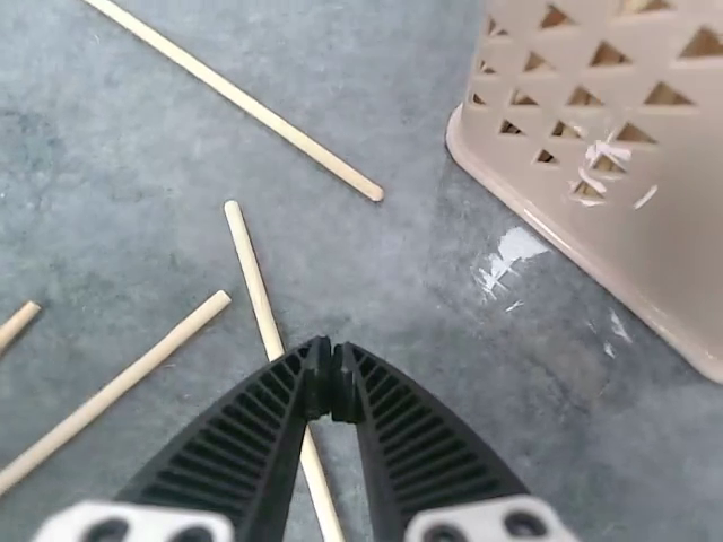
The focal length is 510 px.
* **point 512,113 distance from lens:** 16 cm
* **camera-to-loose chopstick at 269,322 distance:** 19 cm
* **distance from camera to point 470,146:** 20 cm
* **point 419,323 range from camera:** 19 cm
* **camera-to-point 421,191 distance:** 20 cm
